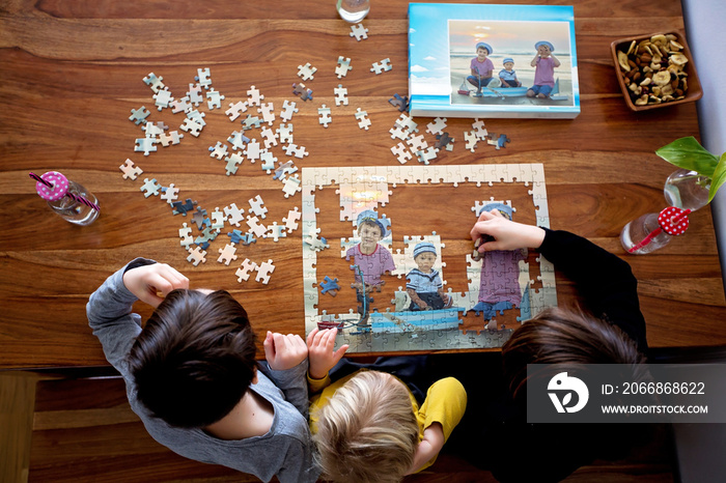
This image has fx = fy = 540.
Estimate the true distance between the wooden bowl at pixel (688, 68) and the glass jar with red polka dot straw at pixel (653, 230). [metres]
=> approx 0.336 m
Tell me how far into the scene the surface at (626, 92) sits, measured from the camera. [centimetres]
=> Roughly 102.7 cm from the viewpoint.
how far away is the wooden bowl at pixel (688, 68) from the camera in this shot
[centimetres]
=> Somewhere near 103.0 cm.
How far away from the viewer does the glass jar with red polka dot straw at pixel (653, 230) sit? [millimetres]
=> Estimated at 958 mm.
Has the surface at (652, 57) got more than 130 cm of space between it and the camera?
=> no
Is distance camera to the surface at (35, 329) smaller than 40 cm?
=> no
